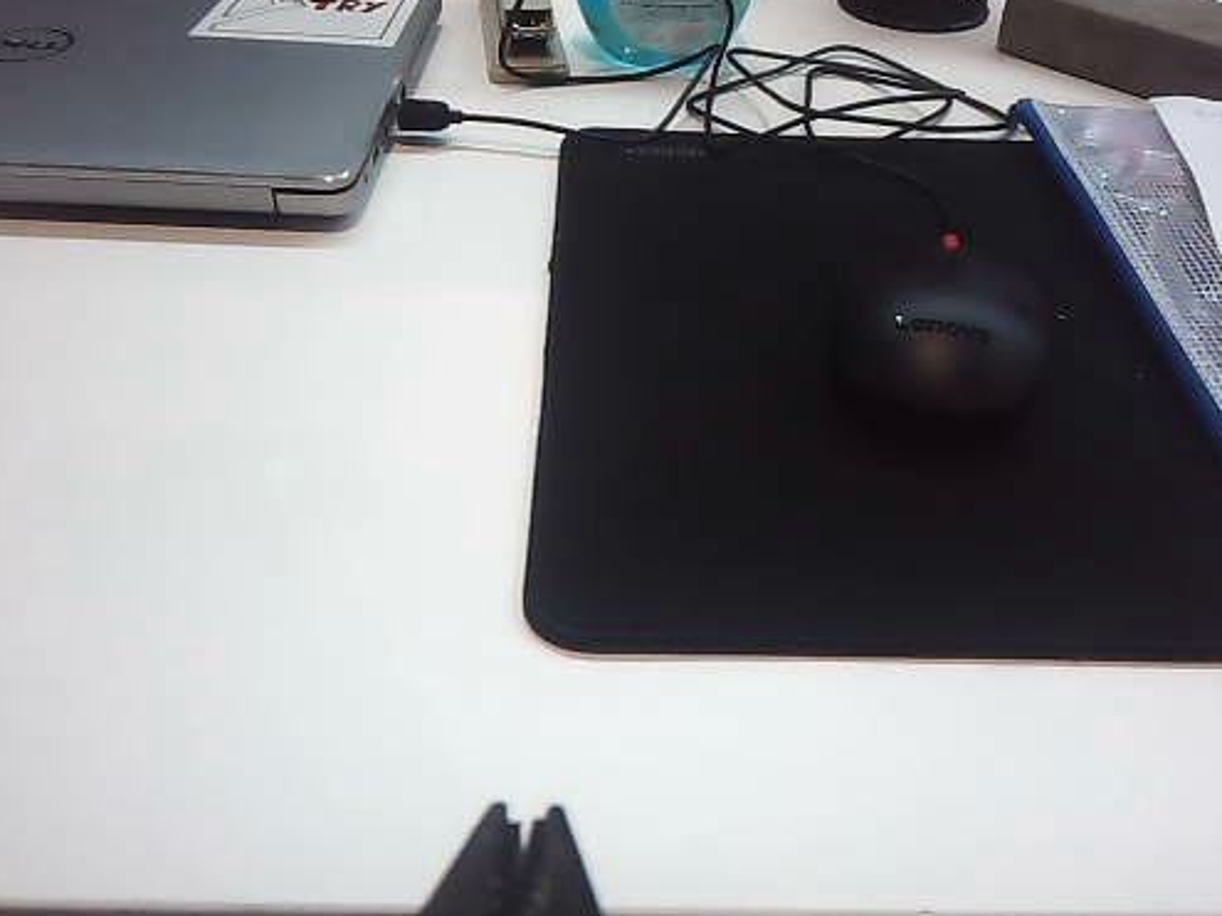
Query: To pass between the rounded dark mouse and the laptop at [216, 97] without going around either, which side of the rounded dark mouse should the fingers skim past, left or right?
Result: left
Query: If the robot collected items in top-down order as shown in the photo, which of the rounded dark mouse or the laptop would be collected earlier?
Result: the laptop
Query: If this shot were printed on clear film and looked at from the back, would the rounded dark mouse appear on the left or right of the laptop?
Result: left
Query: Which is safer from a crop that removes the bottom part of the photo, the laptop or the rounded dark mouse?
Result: the laptop
